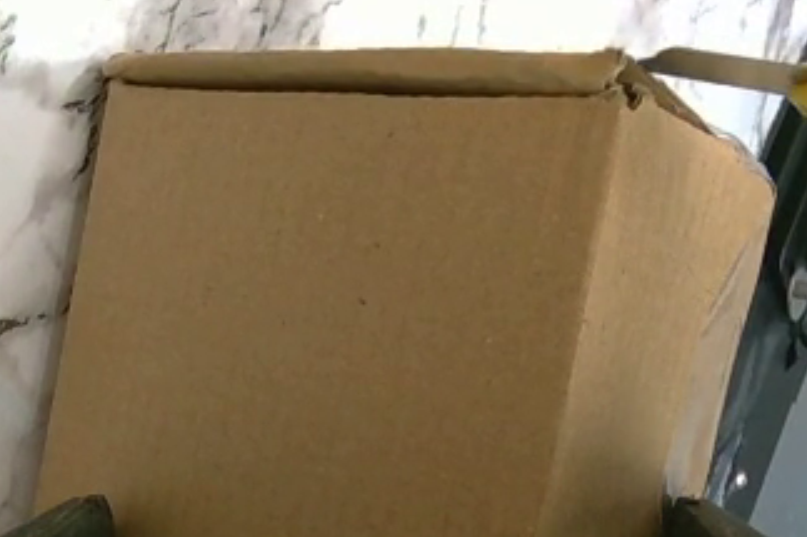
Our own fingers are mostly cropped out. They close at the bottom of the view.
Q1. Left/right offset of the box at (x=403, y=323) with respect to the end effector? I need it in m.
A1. right 0.004 metres

